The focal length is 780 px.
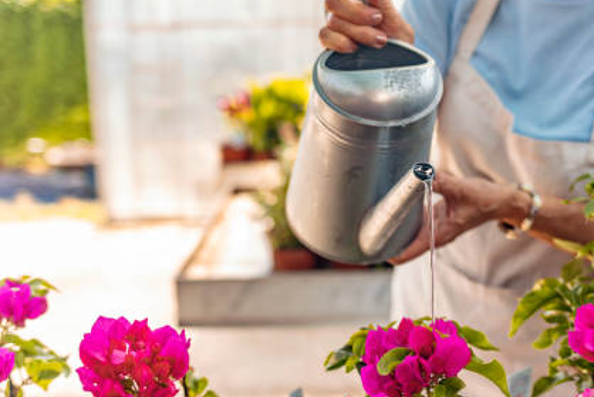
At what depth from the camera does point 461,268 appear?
4.42 feet

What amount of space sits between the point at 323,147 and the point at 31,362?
42 centimetres

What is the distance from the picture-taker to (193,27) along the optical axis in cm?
595

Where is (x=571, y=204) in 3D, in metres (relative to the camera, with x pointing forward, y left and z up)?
(1.09, -0.39, -0.01)

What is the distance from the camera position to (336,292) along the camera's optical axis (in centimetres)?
292

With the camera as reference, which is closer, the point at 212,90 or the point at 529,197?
the point at 529,197

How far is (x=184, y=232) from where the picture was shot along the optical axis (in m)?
5.78

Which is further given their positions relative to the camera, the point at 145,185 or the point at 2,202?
the point at 2,202

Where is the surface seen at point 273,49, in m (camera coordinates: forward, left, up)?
(6.07, 0.18, 1.15)

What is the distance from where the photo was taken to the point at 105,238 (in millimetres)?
5652

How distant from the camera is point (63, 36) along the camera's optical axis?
10.1 m

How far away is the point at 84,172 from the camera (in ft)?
29.0

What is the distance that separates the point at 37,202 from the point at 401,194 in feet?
25.6

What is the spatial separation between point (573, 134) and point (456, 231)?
0.91ft

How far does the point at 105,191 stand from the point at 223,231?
2.29 m

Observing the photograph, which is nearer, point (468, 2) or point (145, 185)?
point (468, 2)

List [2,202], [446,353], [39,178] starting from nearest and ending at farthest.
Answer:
[446,353], [2,202], [39,178]

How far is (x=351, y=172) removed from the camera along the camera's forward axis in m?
0.89

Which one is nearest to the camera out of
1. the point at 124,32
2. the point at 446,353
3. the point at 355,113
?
the point at 446,353

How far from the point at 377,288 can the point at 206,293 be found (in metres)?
0.63

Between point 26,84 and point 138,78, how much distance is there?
15.9ft

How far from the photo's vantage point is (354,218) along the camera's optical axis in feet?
3.11

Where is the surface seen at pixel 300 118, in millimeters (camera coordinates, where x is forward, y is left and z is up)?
(4428, -21, 448)
